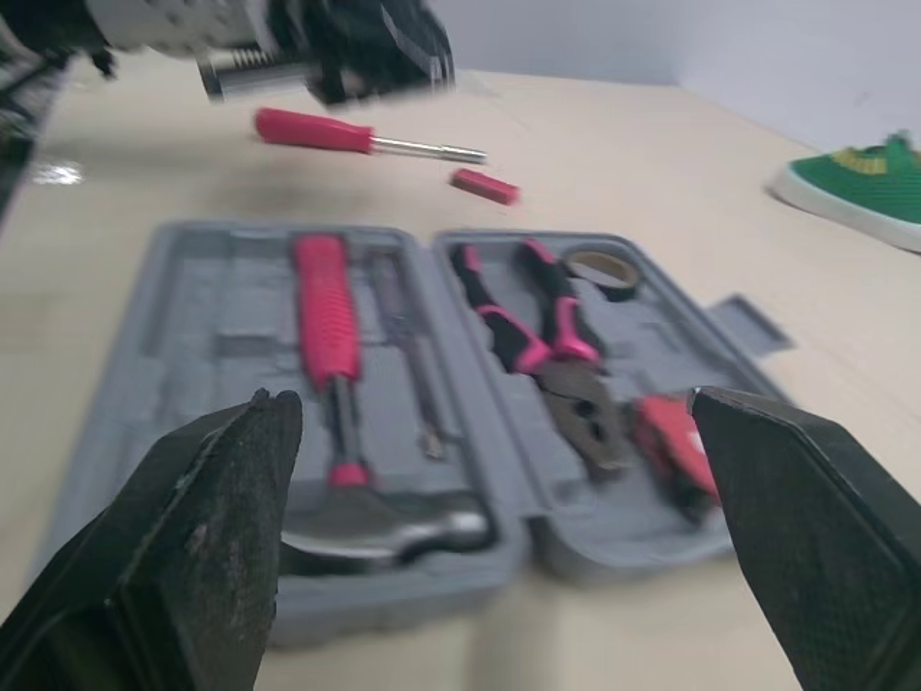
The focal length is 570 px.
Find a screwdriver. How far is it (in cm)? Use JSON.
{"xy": [289, 128], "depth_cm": 41.6}
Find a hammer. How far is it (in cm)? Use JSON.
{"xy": [363, 531], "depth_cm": 15.5}
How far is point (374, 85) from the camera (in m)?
0.24
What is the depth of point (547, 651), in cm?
15.4
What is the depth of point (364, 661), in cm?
14.5
